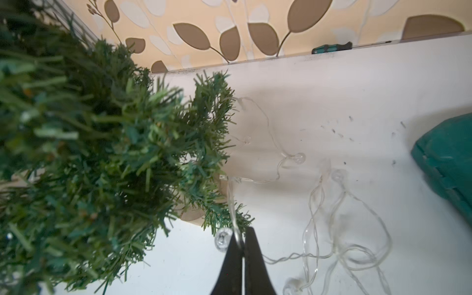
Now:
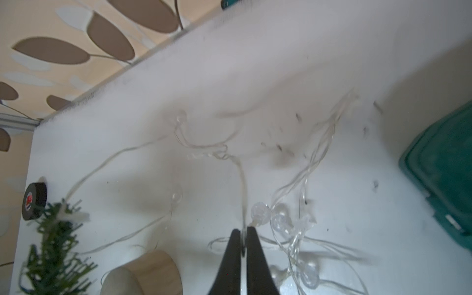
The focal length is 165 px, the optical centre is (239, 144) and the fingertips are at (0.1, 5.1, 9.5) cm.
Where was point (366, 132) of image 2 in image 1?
[393, 135]
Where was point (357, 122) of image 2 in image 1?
[388, 129]
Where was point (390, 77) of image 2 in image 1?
[413, 112]
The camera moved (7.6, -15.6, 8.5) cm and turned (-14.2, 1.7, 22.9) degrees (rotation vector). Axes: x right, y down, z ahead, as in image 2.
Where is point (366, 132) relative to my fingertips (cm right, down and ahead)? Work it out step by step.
Match in image 1: (393, 135)
Lens distortion: small
Corrected for the turn = (393, 135) rotated by (14.2, -1.7, -22.9) degrees = (373, 31)
Shift in y = 31 - 132 = -101 px
Pixels from centre = 31 - 144 = -113 px
Depth = (focal length · move down - pixels from centre · move ahead) / shift = (165 · (-15.6) - (-113) · 8.5) / (-101) = (-2574 - (-960.5)) / (-101) = -1613.5 / (-101) = 16.0 cm
Right of the camera = (x - centre x) · depth / focal length = (366 - 239) · 16.0 / 165 = 12.3 cm
Down from the camera = (y - centre y) · depth / focal length = (132 - 144) · 16.0 / 165 = -1.2 cm
From the fingertips = (right, down, depth) - fingertips = (12.3, -1.2, 16.0) - (0.1, 5.1, 9.5) = (12.2, -6.3, 6.5) cm
Between the fingers? no
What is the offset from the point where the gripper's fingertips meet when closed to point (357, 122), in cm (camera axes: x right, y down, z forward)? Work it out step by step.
Match in image 1: (388, 129)
Lens distortion: small
Corrected for the turn = (388, 129) rotated by (14.2, -1.7, -22.9) degrees = (367, 26)
Shift in y = 26 - 122 = -96 px
Pixels from centre = 26 - 144 = -118 px
Depth = (focal length · move down - pixels from centre · move ahead) / shift = (165 · (-15.6) - (-118) · 8.5) / (-96) = (-2574 - (-1003)) / (-96) = -1571 / (-96) = 16.4 cm
Right of the camera ≈ 11.7 cm
Down from the camera ≈ -2.0 cm
From the fingertips = (right, down, depth) - fingertips = (11.7, -2.0, 16.4) - (0.1, 5.1, 9.5) = (11.6, -7.1, 6.9) cm
Between the fingers? no
